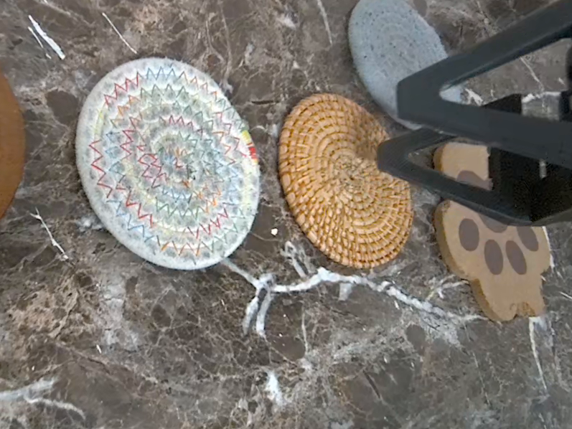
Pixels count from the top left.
how far away is the spot at pixel x=233, y=352 from the camera in this shot
Use centimetres.
Answer:
24.7 cm
Say the depth of the spot at pixel x=59, y=290. Use centimetres.
Answer:
19.4 cm
For my depth test, please say which of the spot at pixel x=218, y=319 and the spot at pixel x=488, y=316 is the farther object.
Answer:
the spot at pixel x=488, y=316
What's the 3D distance the spot at pixel x=513, y=209 to the spot at pixel x=233, y=352? Use centimetres.
Answer:
16.7 cm
Give the depth of the spot at pixel x=83, y=261 relative to the camera. Use centimetres.
Answer:
20.5 cm
If you measured straight from the spot at pixel x=59, y=290 to the spot at pixel x=218, y=319 with a ruler, what would you get? Use centimetres.
Answer:
8.3 cm
Of the spot at pixel x=230, y=377 and the spot at pixel x=513, y=209, which sits deeper in the scene?
Answer:
the spot at pixel x=513, y=209
